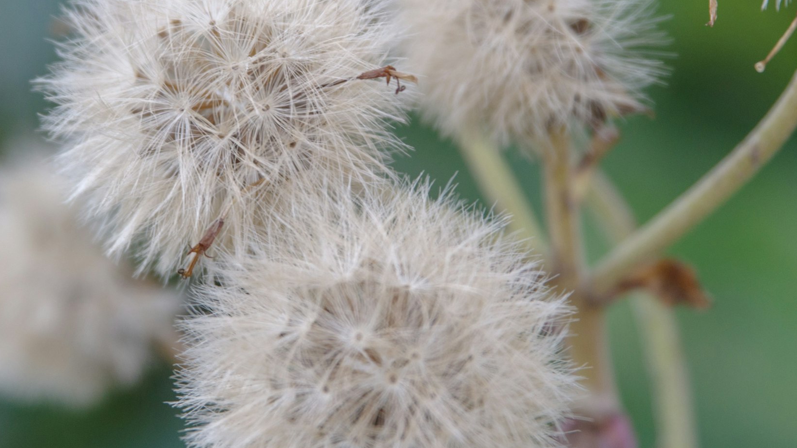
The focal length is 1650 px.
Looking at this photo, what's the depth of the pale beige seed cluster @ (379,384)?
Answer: 10.5 centimetres
